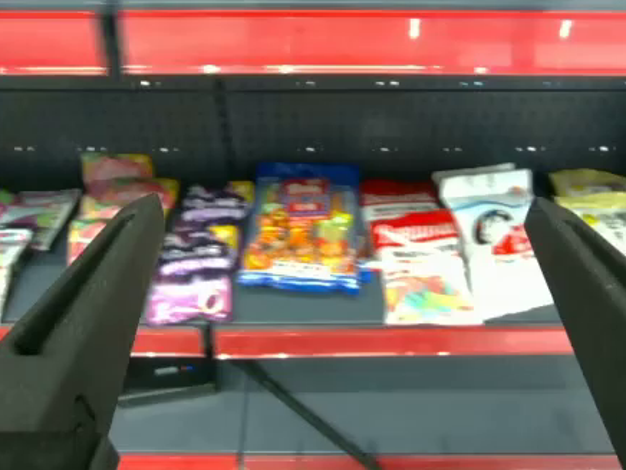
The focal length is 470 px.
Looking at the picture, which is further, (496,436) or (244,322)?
(496,436)

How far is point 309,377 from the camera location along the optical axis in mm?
967

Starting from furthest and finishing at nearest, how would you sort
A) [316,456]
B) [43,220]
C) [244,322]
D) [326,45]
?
[316,456] → [43,220] → [244,322] → [326,45]

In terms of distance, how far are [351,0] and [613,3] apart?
0.563 ft

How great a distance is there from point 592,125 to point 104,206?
774 mm

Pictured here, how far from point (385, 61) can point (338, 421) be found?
2.514 feet

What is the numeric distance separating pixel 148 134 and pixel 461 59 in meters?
0.562

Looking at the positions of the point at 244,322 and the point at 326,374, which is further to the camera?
the point at 326,374

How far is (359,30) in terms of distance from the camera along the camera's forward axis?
0.307 m

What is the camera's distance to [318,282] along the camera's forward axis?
62.5 cm

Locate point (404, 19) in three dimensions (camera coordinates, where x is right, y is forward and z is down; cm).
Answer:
(5.9, 30.4, -13.9)

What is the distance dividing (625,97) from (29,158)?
3.113 ft

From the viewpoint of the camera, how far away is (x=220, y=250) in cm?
67.5

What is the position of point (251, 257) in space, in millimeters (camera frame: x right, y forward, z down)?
(-85, 646, 32)

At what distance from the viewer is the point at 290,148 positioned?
2.488ft

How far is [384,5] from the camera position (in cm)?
30.2

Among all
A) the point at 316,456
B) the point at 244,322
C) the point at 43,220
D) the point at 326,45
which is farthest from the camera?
the point at 316,456

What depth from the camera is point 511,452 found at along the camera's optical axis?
89.7cm

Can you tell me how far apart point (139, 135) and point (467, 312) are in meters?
0.558

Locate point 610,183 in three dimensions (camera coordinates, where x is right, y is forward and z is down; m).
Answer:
(0.492, 0.780, -0.085)

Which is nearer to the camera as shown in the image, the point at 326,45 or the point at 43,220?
the point at 326,45

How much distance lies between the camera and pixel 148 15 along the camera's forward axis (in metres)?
0.305

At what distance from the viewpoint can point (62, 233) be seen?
2.386 feet
